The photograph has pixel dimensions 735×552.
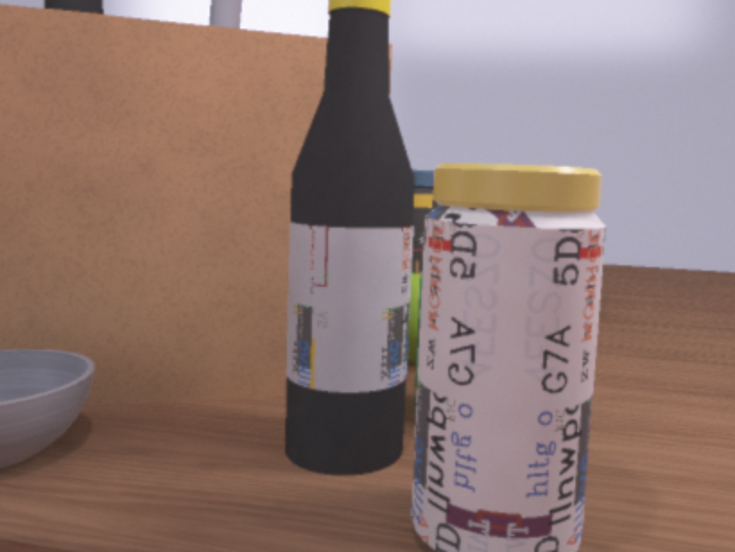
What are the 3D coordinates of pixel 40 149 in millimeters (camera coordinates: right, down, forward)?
(-177, -69, 342)

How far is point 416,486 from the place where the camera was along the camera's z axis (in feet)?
0.770

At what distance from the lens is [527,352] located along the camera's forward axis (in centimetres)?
20.0

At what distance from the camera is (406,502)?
0.268 m

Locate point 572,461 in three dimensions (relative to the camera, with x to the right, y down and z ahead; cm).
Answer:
(7.2, 6.4, 21.2)

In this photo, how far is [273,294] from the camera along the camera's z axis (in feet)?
1.246

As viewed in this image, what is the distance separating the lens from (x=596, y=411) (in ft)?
1.236

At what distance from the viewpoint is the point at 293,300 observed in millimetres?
292

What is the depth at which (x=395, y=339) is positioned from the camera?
0.290m

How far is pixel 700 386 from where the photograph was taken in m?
0.429

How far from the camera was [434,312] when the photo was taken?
21.6cm

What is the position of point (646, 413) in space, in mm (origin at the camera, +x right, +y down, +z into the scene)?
(174, 85, 376)

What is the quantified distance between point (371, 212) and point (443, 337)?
8.1 centimetres
